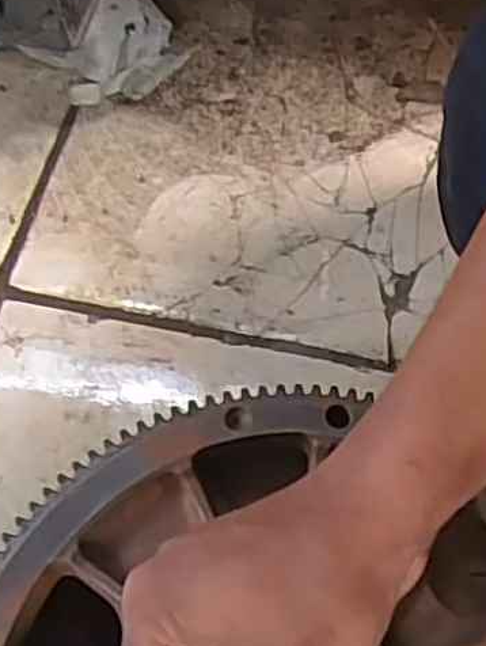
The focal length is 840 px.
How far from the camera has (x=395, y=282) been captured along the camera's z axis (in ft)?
1.688

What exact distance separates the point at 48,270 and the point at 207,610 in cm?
30.5

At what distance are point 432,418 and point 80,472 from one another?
21.2 centimetres

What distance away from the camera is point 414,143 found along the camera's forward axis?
56.2 centimetres

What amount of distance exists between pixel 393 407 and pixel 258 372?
211 mm

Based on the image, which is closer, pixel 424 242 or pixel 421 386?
pixel 421 386

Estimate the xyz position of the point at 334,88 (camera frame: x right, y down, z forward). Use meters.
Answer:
(0.064, -0.161, 0.587)

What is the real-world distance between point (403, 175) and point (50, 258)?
232 millimetres

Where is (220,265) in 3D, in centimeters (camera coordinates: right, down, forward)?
(-1.3, -3.5, 52.4)

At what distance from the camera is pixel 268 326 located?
503 millimetres

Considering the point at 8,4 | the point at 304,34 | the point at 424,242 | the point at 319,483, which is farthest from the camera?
the point at 304,34

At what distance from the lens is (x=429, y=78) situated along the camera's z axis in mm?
584

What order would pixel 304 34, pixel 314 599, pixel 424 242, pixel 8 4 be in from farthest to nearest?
1. pixel 304 34
2. pixel 424 242
3. pixel 8 4
4. pixel 314 599

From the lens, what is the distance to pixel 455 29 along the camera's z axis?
60.9 centimetres

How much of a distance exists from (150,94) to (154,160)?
0.051 meters

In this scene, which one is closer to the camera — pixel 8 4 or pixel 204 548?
pixel 204 548

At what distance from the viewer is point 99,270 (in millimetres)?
521

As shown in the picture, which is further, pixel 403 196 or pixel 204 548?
pixel 403 196

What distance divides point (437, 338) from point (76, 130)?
365mm

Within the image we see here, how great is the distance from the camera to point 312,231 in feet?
1.746

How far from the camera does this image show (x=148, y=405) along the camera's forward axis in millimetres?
477

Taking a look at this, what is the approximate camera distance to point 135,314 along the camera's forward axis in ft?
1.664

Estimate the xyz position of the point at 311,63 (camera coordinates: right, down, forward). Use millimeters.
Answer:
(49, -182, 597)
